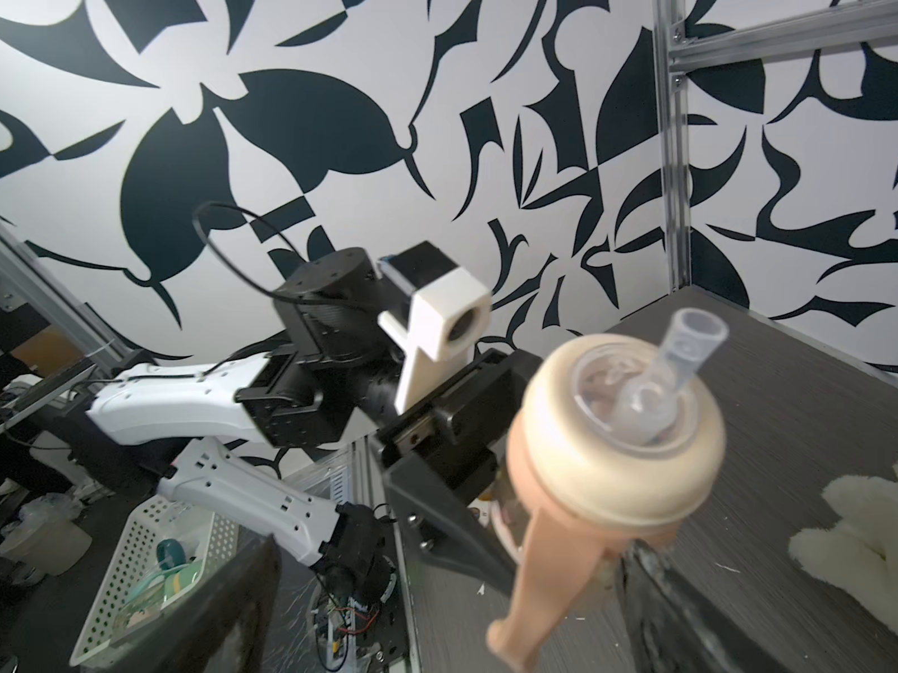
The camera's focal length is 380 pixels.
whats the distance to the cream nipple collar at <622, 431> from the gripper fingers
53 millimeters
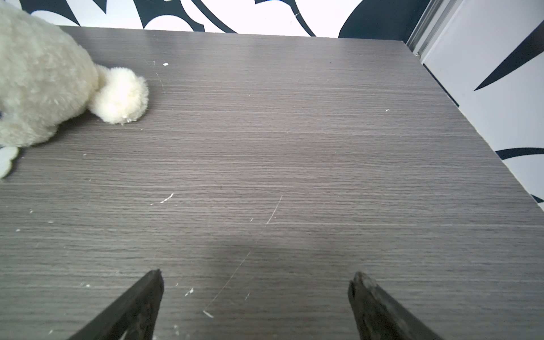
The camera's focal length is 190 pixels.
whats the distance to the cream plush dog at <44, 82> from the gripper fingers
212 millimeters
